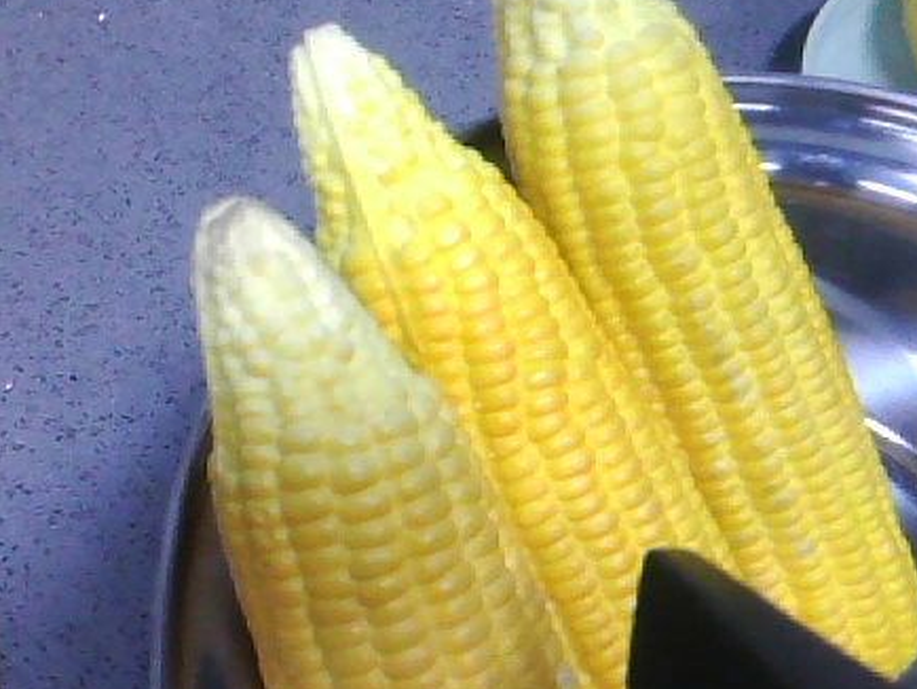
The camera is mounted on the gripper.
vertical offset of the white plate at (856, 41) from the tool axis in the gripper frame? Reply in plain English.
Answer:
The TCP, moving up or down in the tool frame to center on the white plate at (856, 41), needs to go 3.9 centimeters up.
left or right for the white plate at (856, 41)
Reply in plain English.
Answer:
The white plate at (856, 41) is positioned to the gripper's right.
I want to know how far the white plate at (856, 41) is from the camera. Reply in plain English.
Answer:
The estimated depth of the white plate at (856, 41) from the camera is 41.6 centimeters.
